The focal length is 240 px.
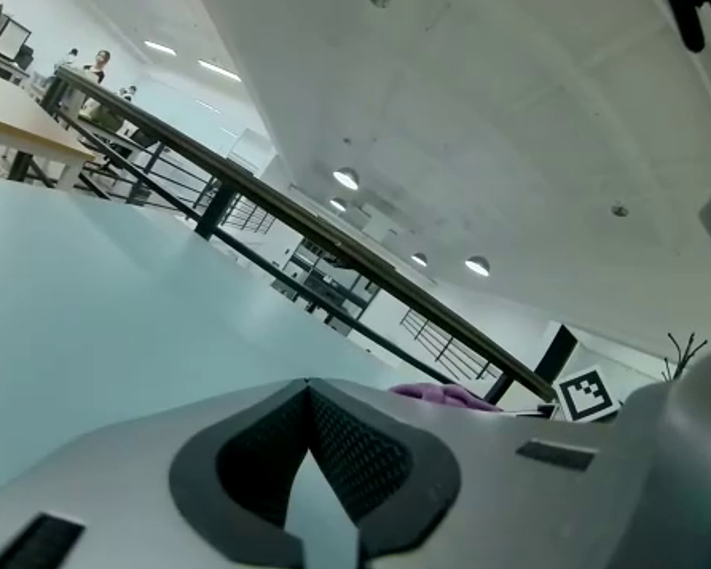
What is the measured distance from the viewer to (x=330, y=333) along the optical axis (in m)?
0.69

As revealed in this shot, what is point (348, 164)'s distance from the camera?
498.1 centimetres

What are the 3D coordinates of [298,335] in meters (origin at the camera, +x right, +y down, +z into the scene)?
(-0.126, 0.118, 0.536)

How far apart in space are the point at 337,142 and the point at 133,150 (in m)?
3.76

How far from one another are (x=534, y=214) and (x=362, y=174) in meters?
3.45

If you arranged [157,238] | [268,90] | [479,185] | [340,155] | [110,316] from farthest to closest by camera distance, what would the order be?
[340,155] > [479,185] > [268,90] > [157,238] > [110,316]

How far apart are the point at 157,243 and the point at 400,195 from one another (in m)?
5.21

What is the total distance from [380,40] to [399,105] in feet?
3.38

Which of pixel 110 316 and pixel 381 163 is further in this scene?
pixel 381 163

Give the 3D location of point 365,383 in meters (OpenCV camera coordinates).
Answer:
(0.027, 0.220, 0.531)

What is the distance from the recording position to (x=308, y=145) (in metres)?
4.75

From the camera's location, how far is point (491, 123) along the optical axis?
8.112 ft

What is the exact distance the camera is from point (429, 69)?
2.19 m

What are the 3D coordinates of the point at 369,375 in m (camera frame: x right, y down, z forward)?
(0.037, 0.225, 0.593)

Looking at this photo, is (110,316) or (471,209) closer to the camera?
(110,316)

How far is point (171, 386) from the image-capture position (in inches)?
7.43

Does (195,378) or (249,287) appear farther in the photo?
(249,287)

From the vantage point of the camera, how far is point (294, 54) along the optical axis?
209.9 centimetres

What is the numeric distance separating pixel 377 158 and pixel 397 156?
1.620ft

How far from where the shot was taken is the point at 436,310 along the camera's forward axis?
0.89 m

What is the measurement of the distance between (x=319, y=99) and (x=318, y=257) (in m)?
5.51

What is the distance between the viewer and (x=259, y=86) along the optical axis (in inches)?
96.94

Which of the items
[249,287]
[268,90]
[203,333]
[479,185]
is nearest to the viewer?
[203,333]
